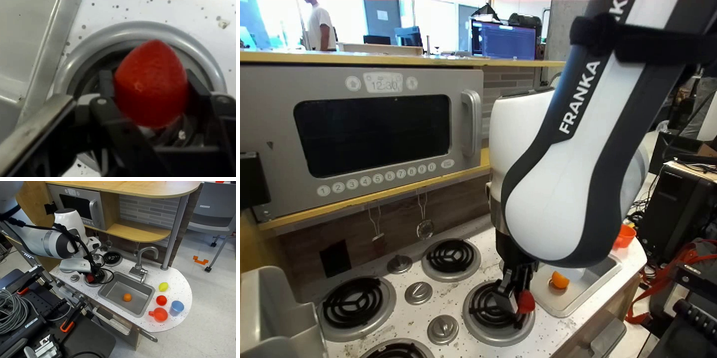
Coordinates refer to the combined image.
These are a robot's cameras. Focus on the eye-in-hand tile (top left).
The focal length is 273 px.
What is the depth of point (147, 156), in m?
0.08
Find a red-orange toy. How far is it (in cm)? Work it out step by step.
Location: (151, 83)
Opposite edges: (119, 64), (186, 106)
Apparent size = √((186 - 119)² + (106 - 64)²) = 79 px
True size ≈ 4.5 cm
Depth = focal length × true size / apparent size = 273 × 4.5 / 79 = 15.6 cm
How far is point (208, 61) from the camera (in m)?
0.20
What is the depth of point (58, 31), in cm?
20.9
